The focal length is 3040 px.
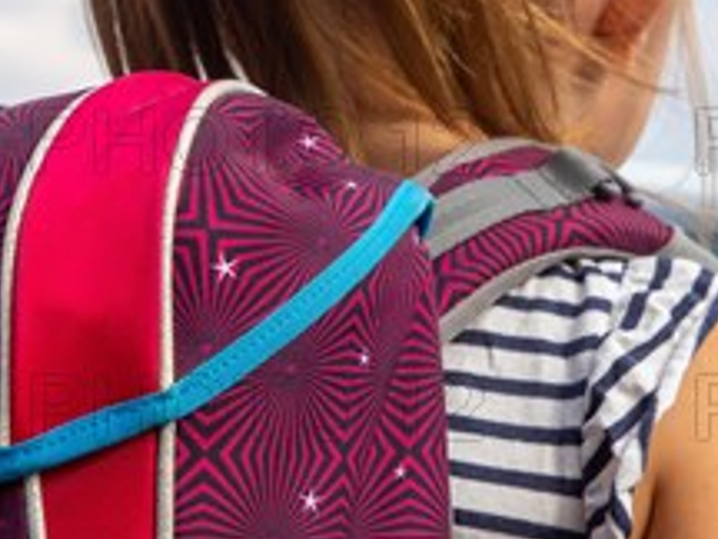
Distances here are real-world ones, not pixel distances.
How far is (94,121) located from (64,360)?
158mm

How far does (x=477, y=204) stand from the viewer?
1.92m

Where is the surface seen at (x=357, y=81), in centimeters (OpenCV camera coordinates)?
(0, -13, 205)

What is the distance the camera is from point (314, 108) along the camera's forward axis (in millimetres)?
2055

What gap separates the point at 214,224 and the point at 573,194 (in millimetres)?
301

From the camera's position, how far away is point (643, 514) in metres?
1.84

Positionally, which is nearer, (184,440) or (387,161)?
(184,440)

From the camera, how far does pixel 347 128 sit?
6.72 feet

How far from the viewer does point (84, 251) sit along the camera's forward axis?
5.65 ft

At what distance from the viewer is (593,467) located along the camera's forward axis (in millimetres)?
1856

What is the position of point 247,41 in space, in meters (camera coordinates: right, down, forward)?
(-0.08, -0.16, 2.10)

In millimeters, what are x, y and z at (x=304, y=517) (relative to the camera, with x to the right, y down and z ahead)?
(-31, 141, 1726)

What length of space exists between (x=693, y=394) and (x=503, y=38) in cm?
30

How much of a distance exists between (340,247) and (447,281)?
0.53ft

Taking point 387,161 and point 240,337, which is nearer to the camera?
point 240,337

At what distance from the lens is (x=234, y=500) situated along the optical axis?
1.71m

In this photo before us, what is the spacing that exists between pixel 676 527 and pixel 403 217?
251 mm

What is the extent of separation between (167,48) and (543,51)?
0.28 meters

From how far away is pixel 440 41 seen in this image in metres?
2.01

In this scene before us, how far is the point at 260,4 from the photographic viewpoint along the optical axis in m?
2.08
